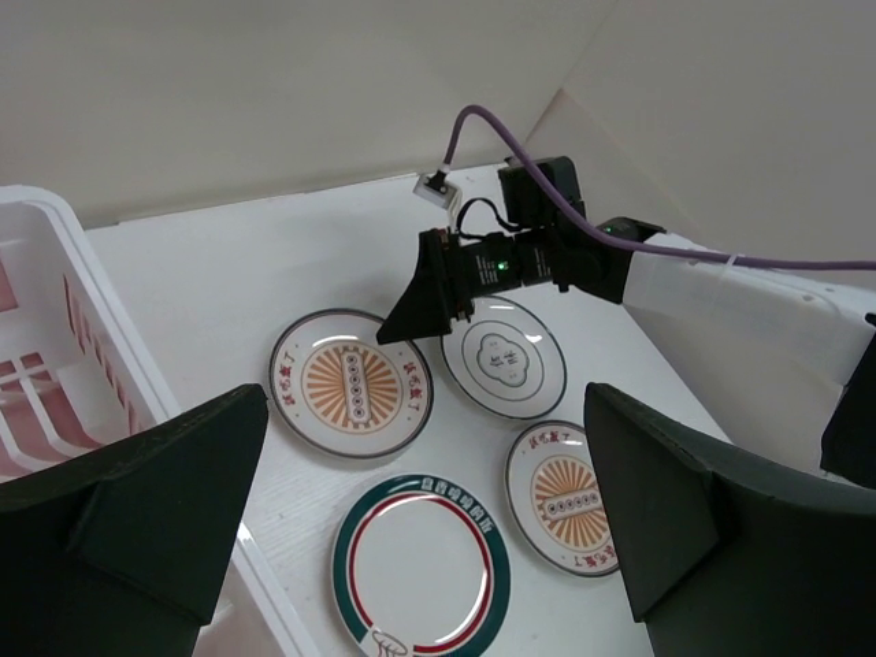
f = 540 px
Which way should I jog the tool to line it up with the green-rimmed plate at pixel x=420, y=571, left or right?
Left
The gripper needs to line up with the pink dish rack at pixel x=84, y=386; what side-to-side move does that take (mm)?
Left 272mm
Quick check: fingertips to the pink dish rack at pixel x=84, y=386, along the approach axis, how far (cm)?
About 14.9cm
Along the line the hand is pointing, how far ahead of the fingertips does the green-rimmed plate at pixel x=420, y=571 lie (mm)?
About 63mm
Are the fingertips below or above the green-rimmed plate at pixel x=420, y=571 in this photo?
Above
